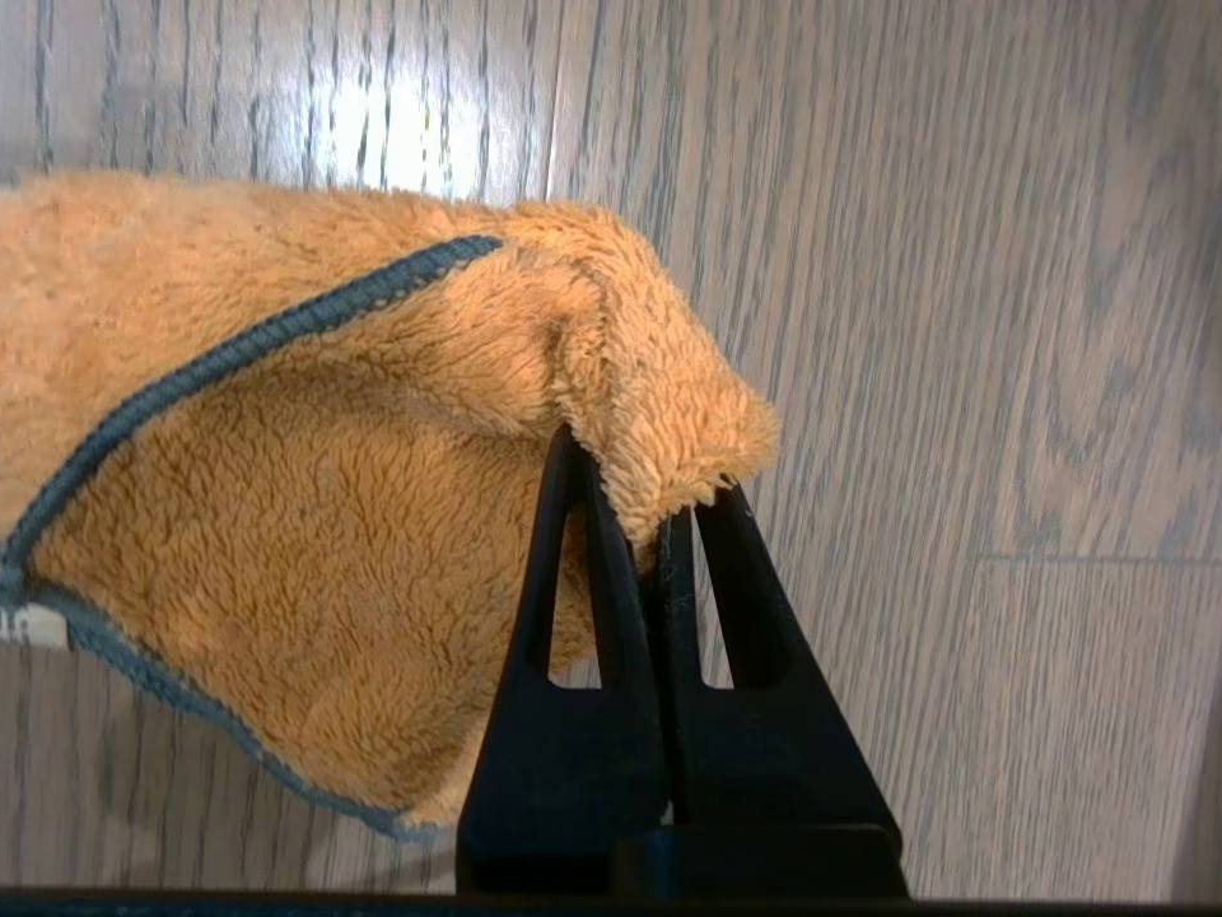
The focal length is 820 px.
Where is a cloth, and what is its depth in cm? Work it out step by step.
Location: (257, 510)
Edge pixels: (157, 696), (395, 192)
Size in the image = √((395 − 157)² + (696 − 192)²) = 557 px
Physical size ≈ 11.0 cm
Depth = focal length × physical size ÷ size in the image = 820 × 11.0 ÷ 557 = 16.2 cm
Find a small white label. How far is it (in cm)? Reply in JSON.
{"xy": [4, 622], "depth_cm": 15.3}
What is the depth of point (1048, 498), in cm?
24.4
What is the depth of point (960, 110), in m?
0.223
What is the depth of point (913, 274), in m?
0.225
